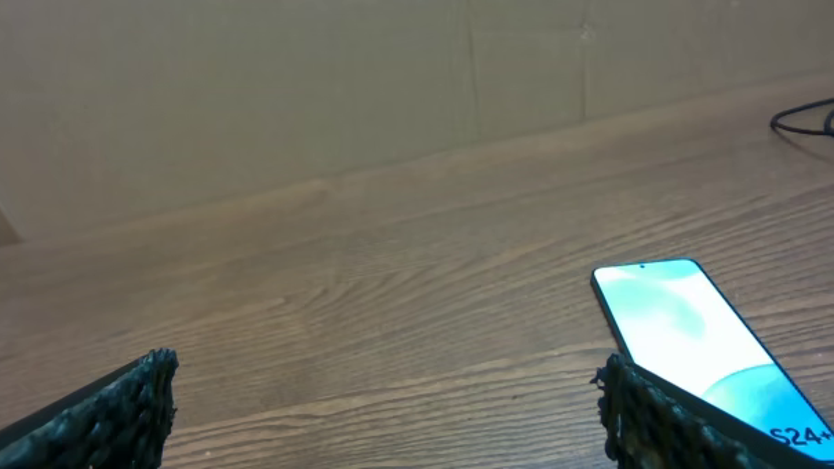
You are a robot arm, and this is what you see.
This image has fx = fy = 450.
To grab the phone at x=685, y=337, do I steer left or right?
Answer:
right
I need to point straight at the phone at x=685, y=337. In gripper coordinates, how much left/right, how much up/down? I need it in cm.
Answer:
right by 18.2 cm, down by 11.4 cm
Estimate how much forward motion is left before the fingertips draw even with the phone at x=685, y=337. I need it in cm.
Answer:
approx. 14.6 cm
